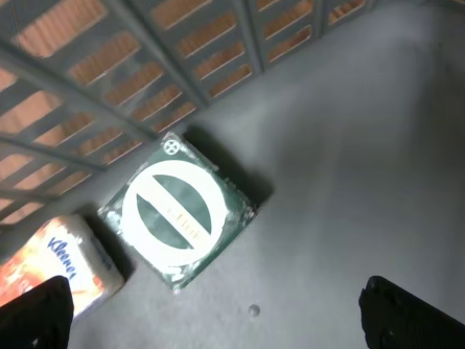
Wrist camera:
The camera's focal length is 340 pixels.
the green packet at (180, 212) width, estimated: 0.061 metres
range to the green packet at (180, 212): 0.181 metres
